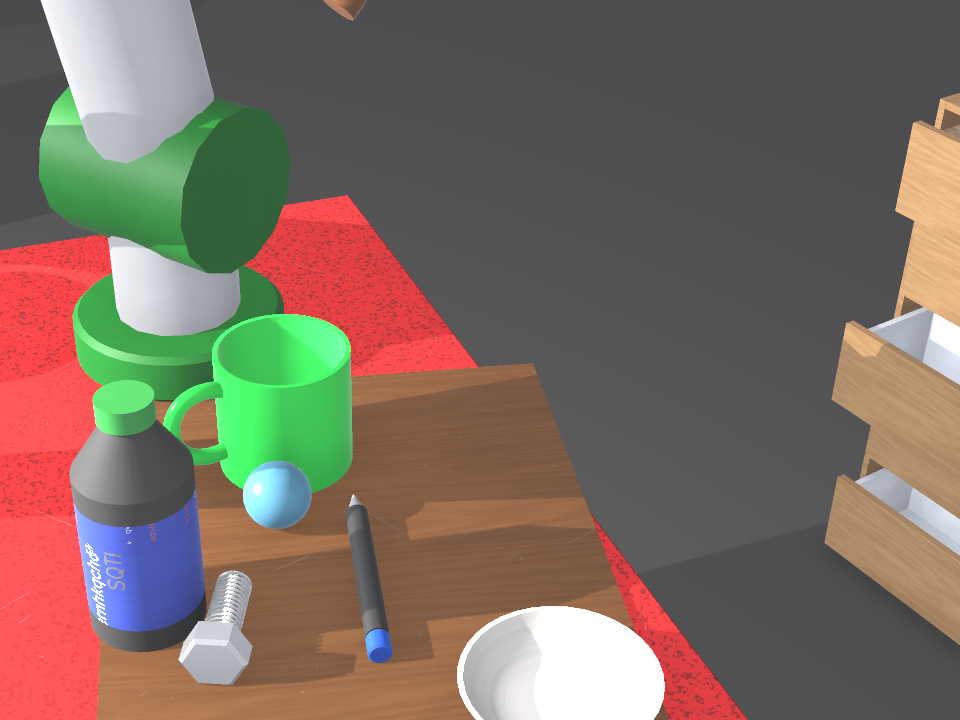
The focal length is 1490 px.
1. What distance separates the marker at pixel (368, 583) from the camera?
82.4 cm
2. Depth of the spot at pixel (737, 361) from the viewer?
244.4 cm
3. Please determine whether the bolt at pixel (220, 634) is closer to the camera than the spot at pixel (673, 6). Write 1 for yes and 0 for no.
1
4. As seen in the photo, which lies farther from the camera: the mug at pixel (277, 412) or the bottle at pixel (138, 524)?
The mug
5. What's the camera's distance to the spot at pixel (239, 233)?
96.0 cm
6. Pick the nearer of the spot at pixel (908, 515) and the spot at pixel (132, 231).
The spot at pixel (132, 231)
